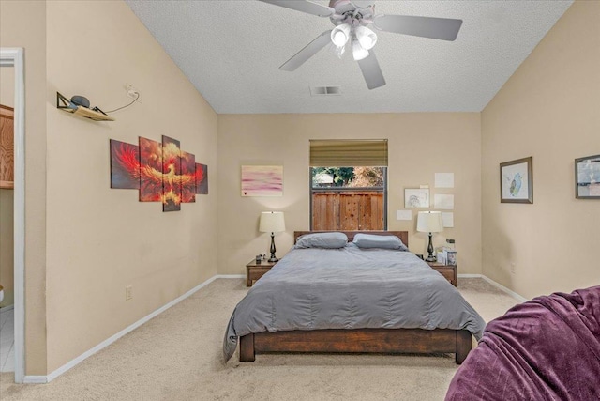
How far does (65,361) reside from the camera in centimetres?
218

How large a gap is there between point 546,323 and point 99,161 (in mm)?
2965

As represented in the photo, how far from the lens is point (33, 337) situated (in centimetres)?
204

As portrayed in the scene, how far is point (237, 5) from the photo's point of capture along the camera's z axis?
287cm

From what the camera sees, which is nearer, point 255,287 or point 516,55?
point 255,287

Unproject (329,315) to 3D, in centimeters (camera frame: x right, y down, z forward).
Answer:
(22, 85, 227)

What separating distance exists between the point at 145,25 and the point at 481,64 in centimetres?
378

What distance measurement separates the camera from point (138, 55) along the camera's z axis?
3.03 m

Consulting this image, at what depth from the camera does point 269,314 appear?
2268 mm

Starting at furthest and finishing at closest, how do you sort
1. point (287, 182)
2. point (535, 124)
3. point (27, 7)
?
point (287, 182)
point (535, 124)
point (27, 7)

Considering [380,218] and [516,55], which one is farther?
[380,218]

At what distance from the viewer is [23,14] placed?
6.81 feet

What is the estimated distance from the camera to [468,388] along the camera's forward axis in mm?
743

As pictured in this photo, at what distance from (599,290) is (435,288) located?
1.44m

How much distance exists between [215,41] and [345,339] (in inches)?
127

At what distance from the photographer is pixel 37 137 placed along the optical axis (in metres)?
2.07

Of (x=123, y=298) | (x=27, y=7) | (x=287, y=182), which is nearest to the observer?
(x=27, y=7)

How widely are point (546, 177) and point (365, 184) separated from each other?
7.60 feet

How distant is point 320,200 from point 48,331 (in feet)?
11.9

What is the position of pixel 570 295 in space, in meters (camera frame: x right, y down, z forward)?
(0.85, 0.30, 0.96)

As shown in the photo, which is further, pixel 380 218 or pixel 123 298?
pixel 380 218

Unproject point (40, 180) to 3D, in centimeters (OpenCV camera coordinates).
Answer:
(-176, -13, 207)

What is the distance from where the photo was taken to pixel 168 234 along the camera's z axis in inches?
138
